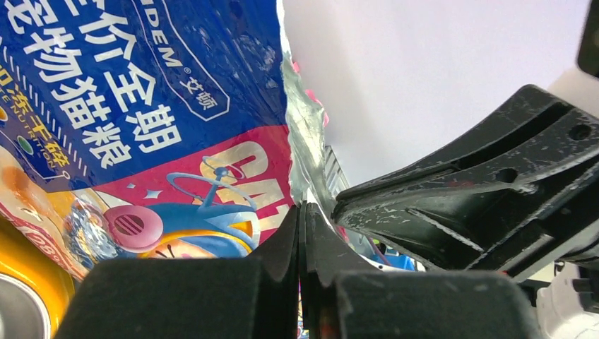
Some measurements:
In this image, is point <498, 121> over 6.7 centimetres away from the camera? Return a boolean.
True
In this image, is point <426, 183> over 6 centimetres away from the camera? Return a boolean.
True
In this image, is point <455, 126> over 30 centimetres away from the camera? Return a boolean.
True
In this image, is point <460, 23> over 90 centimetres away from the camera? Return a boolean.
False
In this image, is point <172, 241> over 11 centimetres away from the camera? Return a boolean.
True
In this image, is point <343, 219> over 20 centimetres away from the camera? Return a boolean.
False
